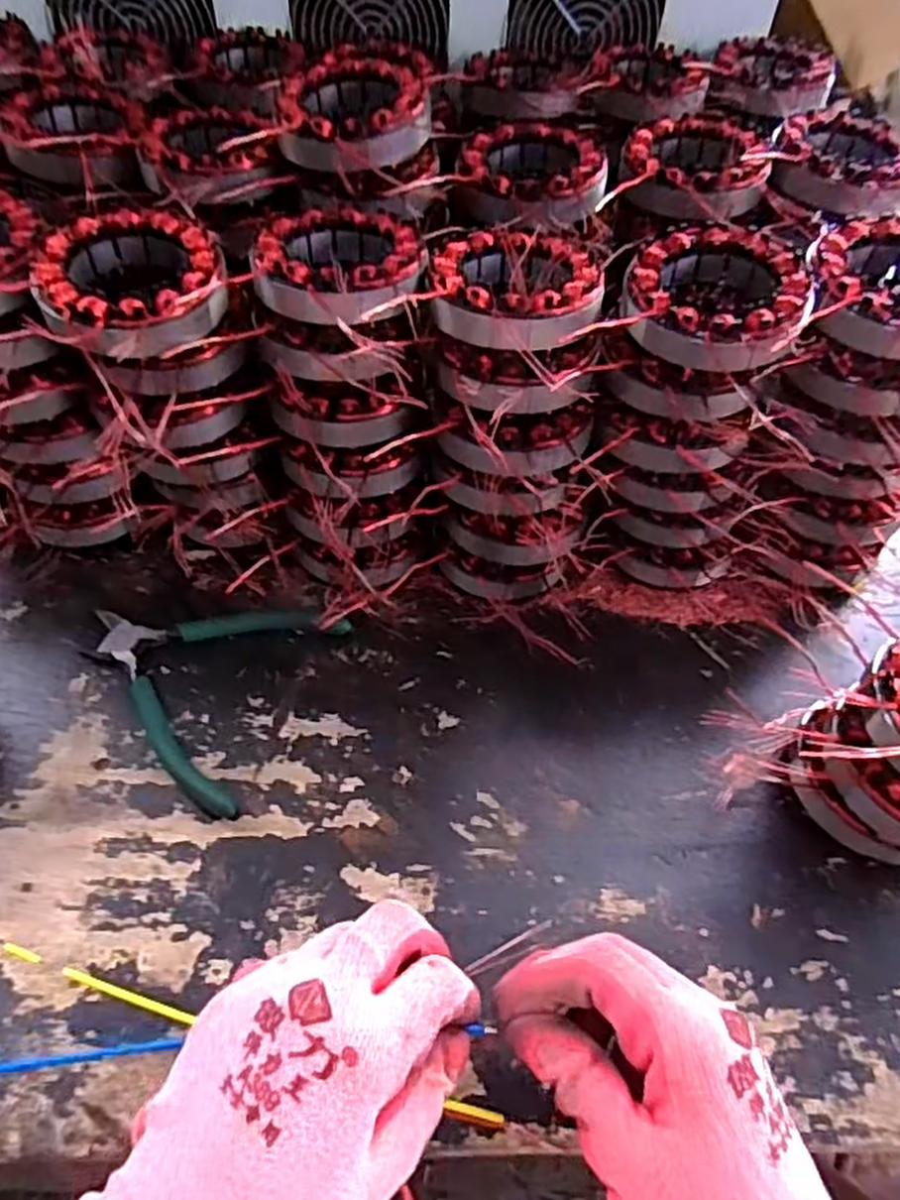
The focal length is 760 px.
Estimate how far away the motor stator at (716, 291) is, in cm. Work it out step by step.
Edges: (619, 300), (814, 300)
Real span parallel to the image plane ≈ 9.6 cm
Span in pixels = 814 - 619 = 195 px
Distance = focal length * real span / span in pixels = 760 * 9.6 / 195 = 37.4 cm
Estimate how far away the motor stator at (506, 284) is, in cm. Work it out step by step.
Edges: (431, 288), (604, 288)
Real span parallel to the image plane ≈ 8.6 cm
Span in pixels = 604 - 431 = 173 px
Distance = focal length * real span / span in pixels = 760 * 8.6 / 173 = 37.8 cm
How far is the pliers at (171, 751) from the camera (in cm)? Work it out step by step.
Edges: (97, 618), (318, 618)
Real span parallel to the image plane ≈ 12.5 cm
Span in pixels = 318 - 97 = 221 px
Distance = focal length * real span / span in pixels = 760 * 12.5 / 221 = 43.0 cm
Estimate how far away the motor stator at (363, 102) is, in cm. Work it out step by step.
Edges: (277, 111), (431, 110)
Real span parallel to the image plane ≈ 8.7 cm
Span in pixels = sqrt((431 - 277)^2 + (111 - 110)^2) = 154 px
Distance = focal length * real span / span in pixels = 760 * 8.7 / 154 = 42.9 cm
